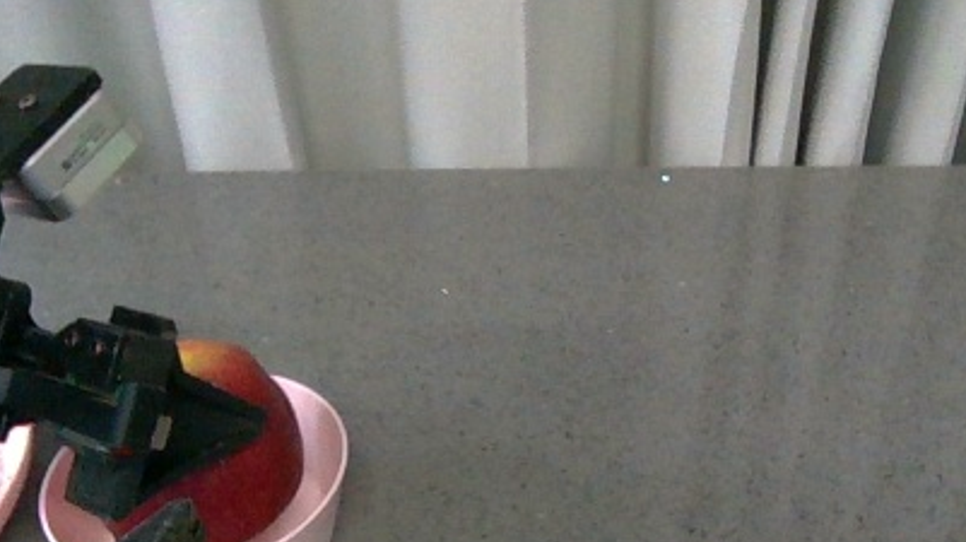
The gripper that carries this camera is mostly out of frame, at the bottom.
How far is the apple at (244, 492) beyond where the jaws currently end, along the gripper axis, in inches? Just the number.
8.4

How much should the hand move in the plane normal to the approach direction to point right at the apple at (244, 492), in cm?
11.7 to the left, 18.0 down

